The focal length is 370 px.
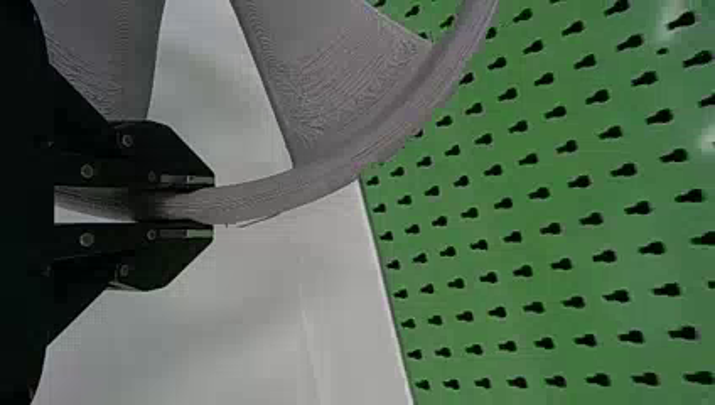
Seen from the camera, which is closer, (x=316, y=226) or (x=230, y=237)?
(x=230, y=237)

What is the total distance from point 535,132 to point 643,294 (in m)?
0.241

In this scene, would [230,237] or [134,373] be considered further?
[230,237]

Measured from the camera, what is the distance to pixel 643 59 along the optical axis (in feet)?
1.439

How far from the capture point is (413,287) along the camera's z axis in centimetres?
59.6

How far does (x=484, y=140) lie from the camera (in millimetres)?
548

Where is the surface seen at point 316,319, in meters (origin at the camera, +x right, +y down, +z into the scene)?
(-0.055, 0.146, 0.466)

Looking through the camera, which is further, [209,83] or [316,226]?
[316,226]

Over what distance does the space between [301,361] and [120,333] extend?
0.665 feet

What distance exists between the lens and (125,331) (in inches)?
11.31

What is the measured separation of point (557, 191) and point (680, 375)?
0.248m

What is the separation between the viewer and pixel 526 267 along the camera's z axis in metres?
0.509

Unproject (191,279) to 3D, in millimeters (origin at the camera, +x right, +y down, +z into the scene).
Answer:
(-160, 70, 345)

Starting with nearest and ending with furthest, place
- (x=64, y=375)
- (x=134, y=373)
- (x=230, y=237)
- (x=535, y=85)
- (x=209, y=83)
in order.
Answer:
(x=64, y=375) → (x=134, y=373) → (x=230, y=237) → (x=209, y=83) → (x=535, y=85)

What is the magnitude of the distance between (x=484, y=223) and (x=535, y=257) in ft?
0.269

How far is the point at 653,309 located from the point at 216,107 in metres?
0.575

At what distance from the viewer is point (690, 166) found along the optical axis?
1.357 ft

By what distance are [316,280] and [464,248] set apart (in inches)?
9.04

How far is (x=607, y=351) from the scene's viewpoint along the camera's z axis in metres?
0.451

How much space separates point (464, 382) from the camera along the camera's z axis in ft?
1.795

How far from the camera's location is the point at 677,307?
1.367 feet

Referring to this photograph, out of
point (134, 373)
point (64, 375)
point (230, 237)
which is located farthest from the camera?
point (230, 237)

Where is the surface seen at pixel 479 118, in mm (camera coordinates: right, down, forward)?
(181, -131, 545)
